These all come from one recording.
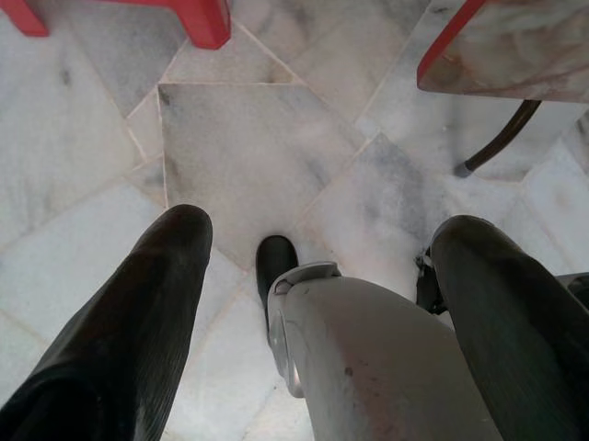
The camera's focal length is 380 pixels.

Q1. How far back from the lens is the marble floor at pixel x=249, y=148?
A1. 629 millimetres

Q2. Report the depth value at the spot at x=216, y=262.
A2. 622 millimetres

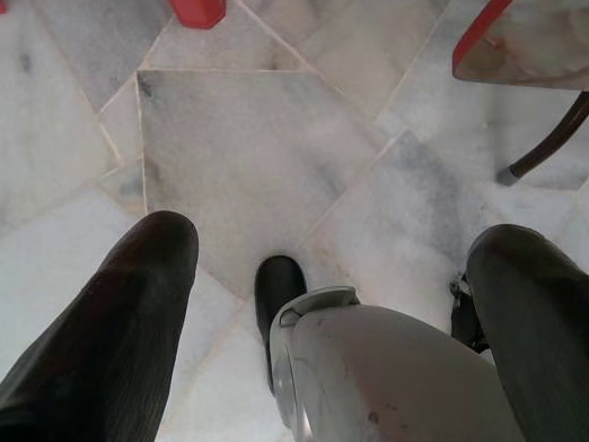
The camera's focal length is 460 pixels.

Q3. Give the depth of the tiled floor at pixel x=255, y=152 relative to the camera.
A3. 640 millimetres

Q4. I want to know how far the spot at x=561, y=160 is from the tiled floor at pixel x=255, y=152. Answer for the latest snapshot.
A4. 450 millimetres

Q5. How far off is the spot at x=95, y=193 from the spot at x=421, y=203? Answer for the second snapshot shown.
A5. 452 millimetres

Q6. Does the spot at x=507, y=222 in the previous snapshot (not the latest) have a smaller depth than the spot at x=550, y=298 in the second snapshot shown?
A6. no

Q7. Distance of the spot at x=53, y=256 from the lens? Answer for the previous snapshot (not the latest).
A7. 606 millimetres

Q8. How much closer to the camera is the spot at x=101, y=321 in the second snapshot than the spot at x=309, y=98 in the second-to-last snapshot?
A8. 574 millimetres

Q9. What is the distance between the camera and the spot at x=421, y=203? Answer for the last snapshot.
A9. 654 millimetres

